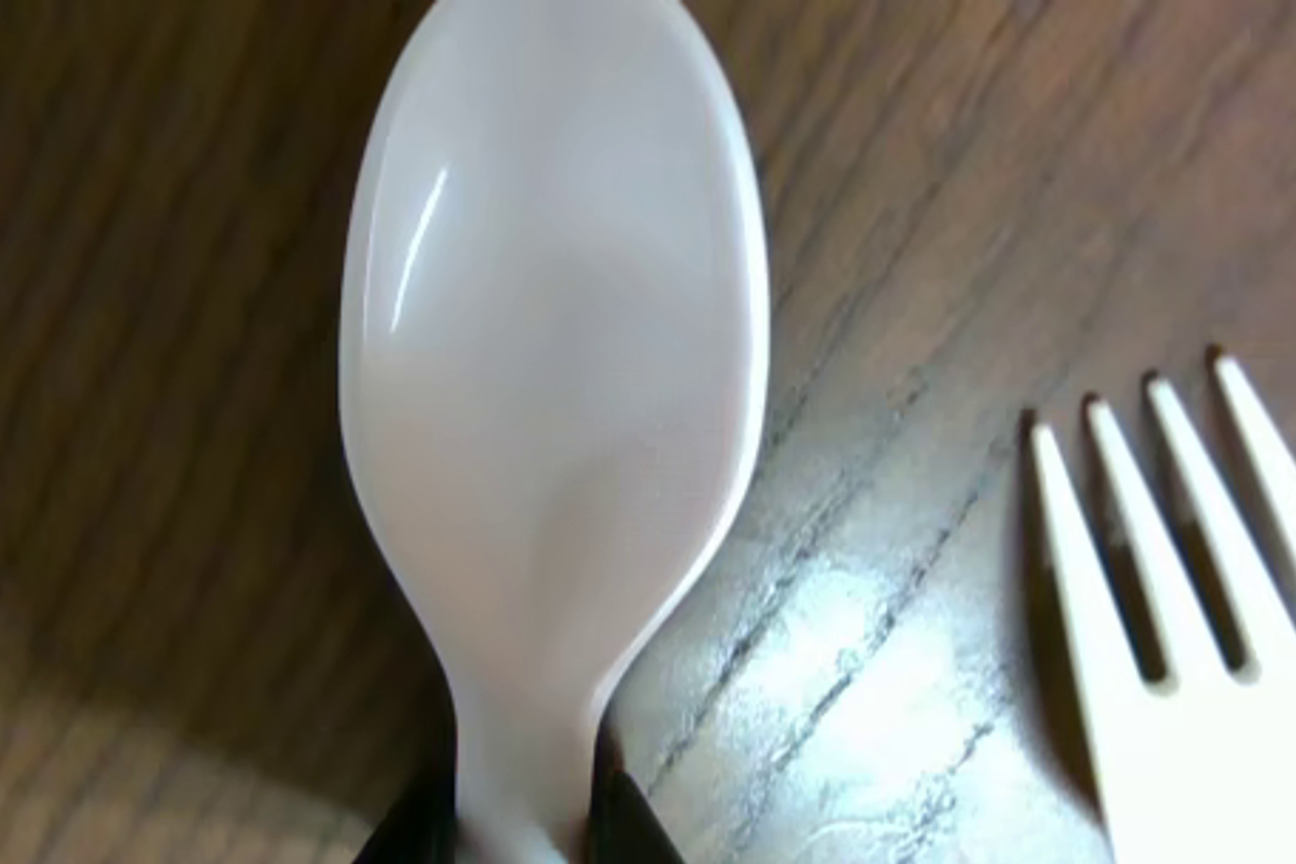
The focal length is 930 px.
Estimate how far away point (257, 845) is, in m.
0.098
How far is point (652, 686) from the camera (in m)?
0.090
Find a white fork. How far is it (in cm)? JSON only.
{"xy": [1251, 757], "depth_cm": 7.9}
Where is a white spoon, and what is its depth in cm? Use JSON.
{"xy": [558, 268], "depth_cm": 7.0}
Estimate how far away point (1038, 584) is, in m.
0.085
